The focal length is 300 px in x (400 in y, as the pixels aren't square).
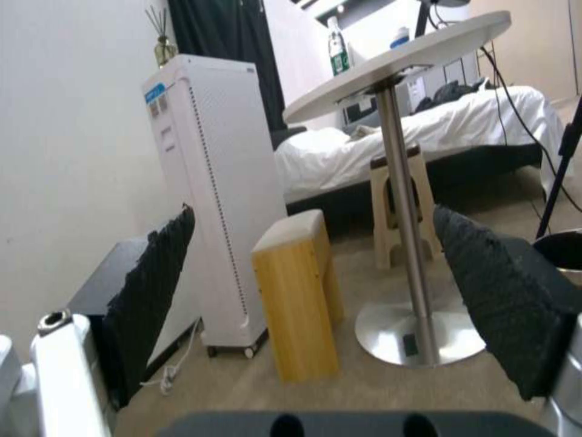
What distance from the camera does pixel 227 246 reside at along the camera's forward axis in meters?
1.23

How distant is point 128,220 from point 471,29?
1.54 m

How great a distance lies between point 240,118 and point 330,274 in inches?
26.24

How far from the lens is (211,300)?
1362 millimetres

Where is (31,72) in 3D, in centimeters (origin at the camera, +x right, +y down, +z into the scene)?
(-109.1, -45.4, 123.8)

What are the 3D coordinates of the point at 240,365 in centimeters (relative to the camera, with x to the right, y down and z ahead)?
(-22.3, 49.3, 130.4)

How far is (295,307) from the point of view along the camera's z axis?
1.03 meters

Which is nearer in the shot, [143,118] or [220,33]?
[143,118]

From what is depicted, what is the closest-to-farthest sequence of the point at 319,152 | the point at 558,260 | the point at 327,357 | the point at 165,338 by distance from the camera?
1. the point at 558,260
2. the point at 327,357
3. the point at 165,338
4. the point at 319,152

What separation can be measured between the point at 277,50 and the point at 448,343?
2.92 m

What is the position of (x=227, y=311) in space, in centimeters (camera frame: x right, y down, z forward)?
(-28.7, 31.8, 132.8)

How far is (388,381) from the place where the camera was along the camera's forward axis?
937 mm

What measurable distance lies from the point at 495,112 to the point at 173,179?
1744 millimetres

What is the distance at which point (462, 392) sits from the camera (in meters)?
0.81

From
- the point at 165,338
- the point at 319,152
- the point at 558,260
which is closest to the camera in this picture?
the point at 558,260

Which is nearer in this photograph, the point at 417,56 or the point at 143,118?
the point at 417,56

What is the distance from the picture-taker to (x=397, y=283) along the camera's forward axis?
1.44m

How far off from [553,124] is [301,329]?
1527mm

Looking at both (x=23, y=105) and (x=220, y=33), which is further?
(x=220, y=33)

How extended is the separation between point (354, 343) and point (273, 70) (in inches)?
98.31

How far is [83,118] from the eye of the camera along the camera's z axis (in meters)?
1.39

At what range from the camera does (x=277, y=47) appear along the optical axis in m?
3.25

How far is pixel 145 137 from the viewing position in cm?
163.8
